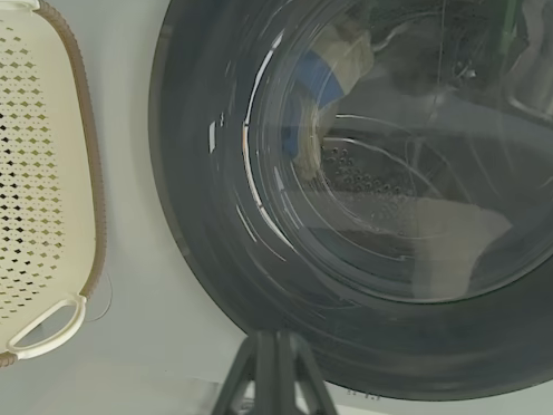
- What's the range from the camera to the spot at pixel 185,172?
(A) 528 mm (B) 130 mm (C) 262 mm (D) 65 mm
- A
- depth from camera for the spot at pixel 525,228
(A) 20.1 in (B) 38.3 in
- A
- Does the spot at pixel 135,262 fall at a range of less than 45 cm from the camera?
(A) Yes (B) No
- B
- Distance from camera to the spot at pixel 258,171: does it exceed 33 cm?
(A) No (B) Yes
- B
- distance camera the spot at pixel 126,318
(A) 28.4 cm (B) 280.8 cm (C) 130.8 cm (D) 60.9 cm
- D
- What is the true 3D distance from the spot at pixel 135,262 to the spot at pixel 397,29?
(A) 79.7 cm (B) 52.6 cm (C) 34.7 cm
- C
